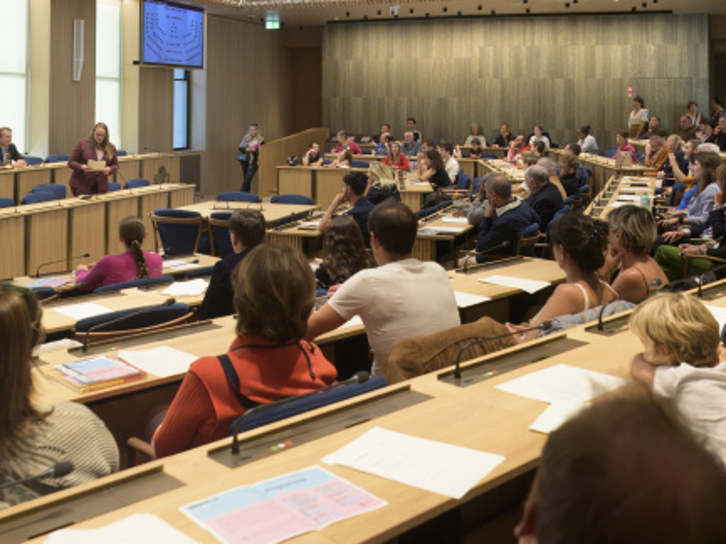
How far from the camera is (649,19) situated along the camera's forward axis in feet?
65.4

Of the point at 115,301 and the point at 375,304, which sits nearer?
the point at 375,304

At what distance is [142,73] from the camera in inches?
683

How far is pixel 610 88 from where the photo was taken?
66.6 ft

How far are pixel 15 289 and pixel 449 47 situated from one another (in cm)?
1957

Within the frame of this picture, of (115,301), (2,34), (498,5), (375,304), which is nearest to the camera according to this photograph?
(375,304)

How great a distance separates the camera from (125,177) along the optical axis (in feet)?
51.0

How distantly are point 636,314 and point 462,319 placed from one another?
2346 mm

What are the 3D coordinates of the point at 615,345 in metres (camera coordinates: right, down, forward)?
(0.95, 0.27, 3.60)

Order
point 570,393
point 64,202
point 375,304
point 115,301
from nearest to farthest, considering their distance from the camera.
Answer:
point 570,393
point 375,304
point 115,301
point 64,202

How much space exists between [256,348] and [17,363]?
32.9 inches

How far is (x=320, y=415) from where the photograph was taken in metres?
2.68

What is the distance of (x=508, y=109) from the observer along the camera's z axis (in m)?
20.9

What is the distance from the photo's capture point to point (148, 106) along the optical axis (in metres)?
17.6

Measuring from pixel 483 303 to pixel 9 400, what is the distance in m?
3.21

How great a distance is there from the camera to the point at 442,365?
3376mm

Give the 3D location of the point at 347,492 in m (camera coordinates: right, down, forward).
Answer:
(-0.04, 0.50, 2.15)

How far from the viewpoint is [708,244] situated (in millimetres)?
7332

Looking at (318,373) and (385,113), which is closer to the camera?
(318,373)

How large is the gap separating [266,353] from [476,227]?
6.53 meters

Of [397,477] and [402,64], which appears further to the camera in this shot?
[402,64]

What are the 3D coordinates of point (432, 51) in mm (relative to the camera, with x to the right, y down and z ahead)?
(1544, -4895, 21171)

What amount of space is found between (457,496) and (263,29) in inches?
804
